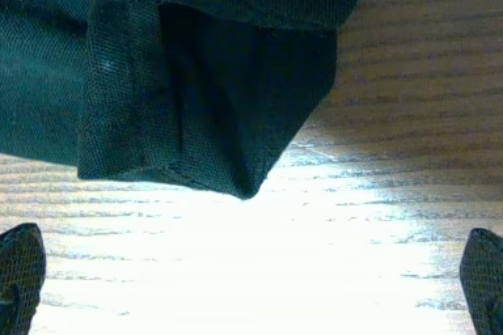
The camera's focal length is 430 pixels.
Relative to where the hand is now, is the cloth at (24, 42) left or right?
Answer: left
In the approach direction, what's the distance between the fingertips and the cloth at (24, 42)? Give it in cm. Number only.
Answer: 5.8
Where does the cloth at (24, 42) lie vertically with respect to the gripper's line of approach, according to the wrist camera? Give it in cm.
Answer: up: 3.4
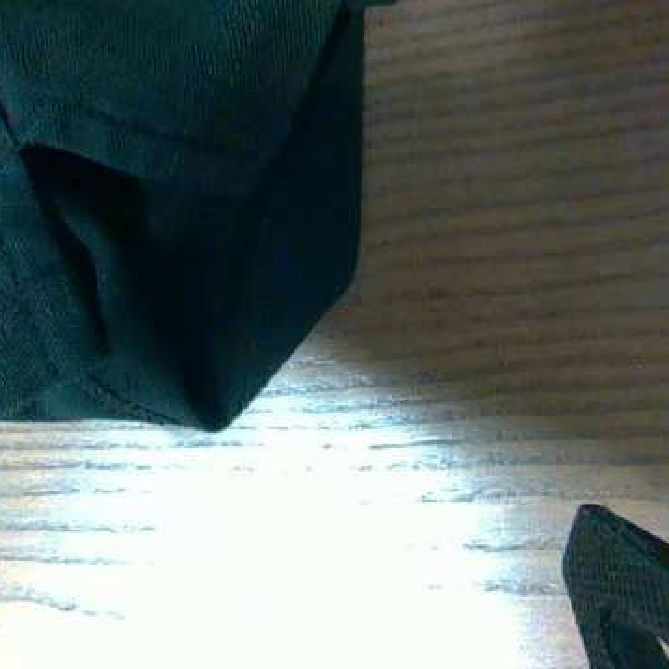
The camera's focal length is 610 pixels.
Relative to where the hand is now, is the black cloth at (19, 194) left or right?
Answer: left
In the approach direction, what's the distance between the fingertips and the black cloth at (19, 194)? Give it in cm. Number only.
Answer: 3.7
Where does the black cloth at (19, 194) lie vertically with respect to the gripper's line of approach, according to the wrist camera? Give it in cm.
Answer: up: 4.9
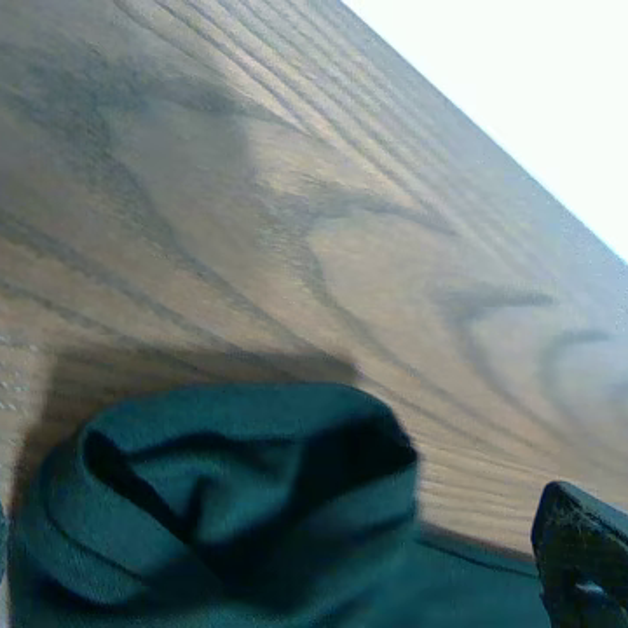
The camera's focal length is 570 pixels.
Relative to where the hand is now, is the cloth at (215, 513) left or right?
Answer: left
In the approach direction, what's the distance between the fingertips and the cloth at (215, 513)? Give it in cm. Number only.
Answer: 5.7
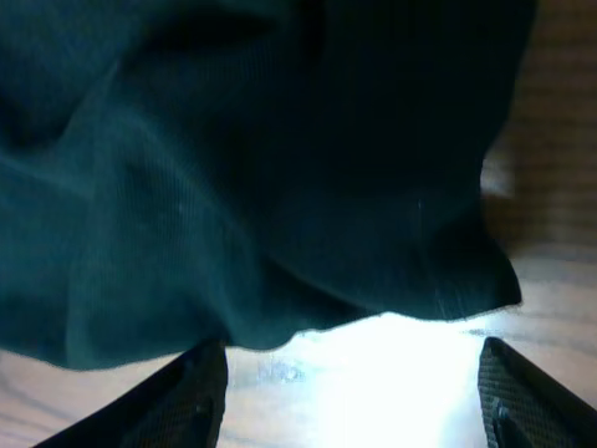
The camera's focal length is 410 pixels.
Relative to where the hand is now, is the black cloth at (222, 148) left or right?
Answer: left
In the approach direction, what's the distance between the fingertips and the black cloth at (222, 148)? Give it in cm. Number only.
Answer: 1.8
